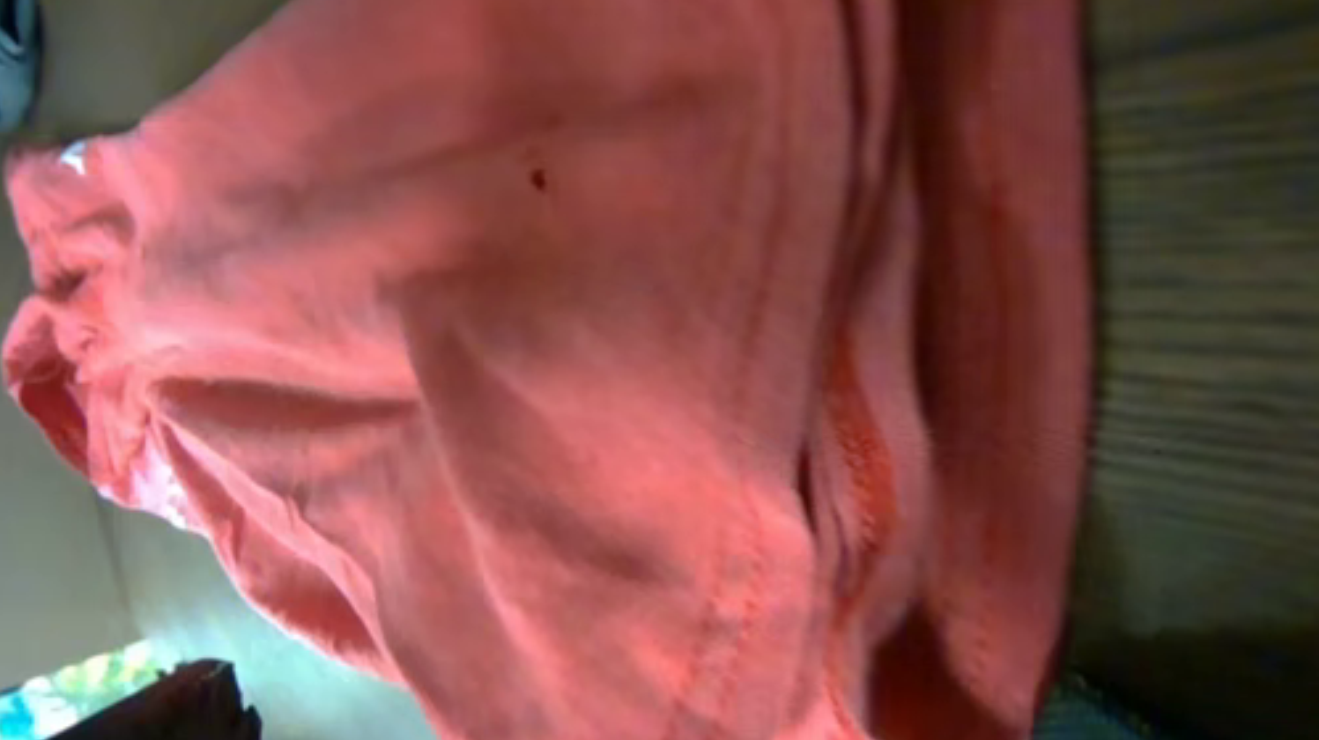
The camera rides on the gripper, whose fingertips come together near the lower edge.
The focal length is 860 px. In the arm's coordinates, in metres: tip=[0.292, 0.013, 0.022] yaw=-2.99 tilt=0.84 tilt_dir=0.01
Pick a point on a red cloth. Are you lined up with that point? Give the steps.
Red cloth: pixel (556, 313)
Going straight down, the gripper lands at: (789, 624)
Error right in the image ~ -0.041 m
Error up in the image ~ 0.035 m
Image right, in the arm's axes = (cos(yaw), sin(yaw)) = (cos(-2.99), sin(-2.99)) = (-0.989, -0.151)
Image up, in the arm's axes = (-sin(yaw), cos(yaw)) = (0.151, -0.989)
Move = error right * image right + error up * image up = -0.041 * (-0.989, -0.151) + 0.035 * (0.151, -0.989) = (0.046, -0.028) m
Goal = tip + move = (0.292, 0.013) + (0.046, -0.028) = (0.338, -0.015) m
Length of the move = sqrt(0.046**2 + (-0.028)**2) = 0.054 m
Lined up (within 0.02 m)? 0.054 >= 0.02, so no
